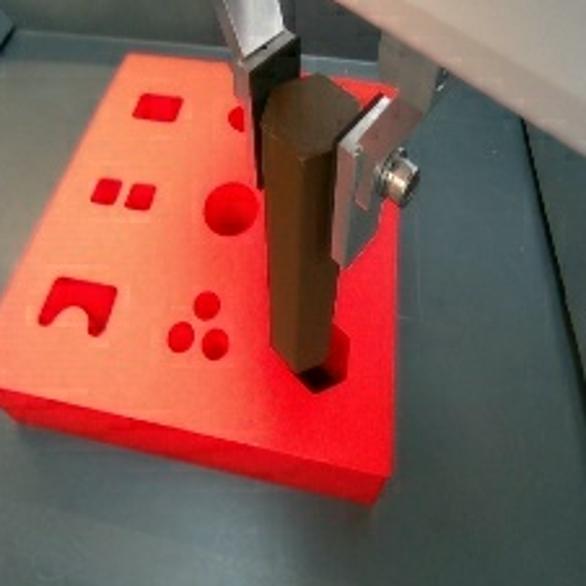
depth of the spot at pixel x=488, y=566
Answer in m. Tell me briefly.
=> I'd say 0.22 m.
depth of the spot at pixel x=283, y=457
Answer in m. Tell me briefly.
=> I'd say 0.21 m.
depth of the spot at pixel x=356, y=299
Answer in m. Tell me briefly.
=> I'd say 0.24 m.
depth of the spot at pixel x=94, y=149
Answer in m. Tell me briefly.
=> I'd say 0.29 m.
depth of the spot at pixel x=159, y=483
Answer in m. Tell me briefly.
=> I'd say 0.24 m.
